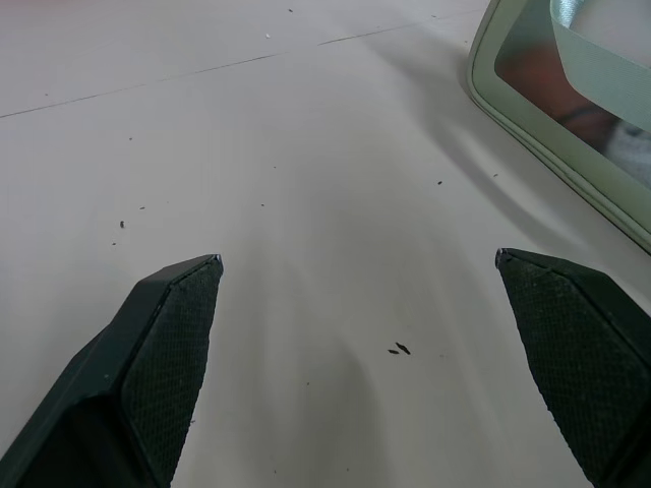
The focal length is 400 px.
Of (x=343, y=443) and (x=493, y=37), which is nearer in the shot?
(x=343, y=443)

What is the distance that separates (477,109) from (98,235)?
0.26 meters

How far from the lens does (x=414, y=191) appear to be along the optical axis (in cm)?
21.3

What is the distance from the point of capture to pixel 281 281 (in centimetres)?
16.0

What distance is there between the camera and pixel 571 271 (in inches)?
3.03

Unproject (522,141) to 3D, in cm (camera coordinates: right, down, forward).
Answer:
(12.6, -6.6, 25.8)

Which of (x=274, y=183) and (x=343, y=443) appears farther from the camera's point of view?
(x=274, y=183)

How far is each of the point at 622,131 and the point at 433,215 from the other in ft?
0.36

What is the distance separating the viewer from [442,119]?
270 millimetres

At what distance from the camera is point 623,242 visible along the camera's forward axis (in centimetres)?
21.6

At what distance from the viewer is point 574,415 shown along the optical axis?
0.07 m

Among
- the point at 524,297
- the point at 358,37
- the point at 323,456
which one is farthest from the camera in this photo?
the point at 358,37

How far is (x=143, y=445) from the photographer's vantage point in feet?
0.20

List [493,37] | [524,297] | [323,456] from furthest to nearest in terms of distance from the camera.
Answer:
1. [493,37]
2. [323,456]
3. [524,297]

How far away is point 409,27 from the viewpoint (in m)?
0.37

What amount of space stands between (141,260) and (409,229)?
118 millimetres

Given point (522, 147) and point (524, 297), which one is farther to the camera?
point (522, 147)

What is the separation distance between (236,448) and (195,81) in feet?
0.71

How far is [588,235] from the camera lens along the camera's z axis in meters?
0.21

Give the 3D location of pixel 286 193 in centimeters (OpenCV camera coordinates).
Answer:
(-2.0, -2.4, 19.3)

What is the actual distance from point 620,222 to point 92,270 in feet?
0.85

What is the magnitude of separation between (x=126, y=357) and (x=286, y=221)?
12.6 centimetres

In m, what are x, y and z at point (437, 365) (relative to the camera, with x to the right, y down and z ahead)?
(0.040, 0.044, 0.145)
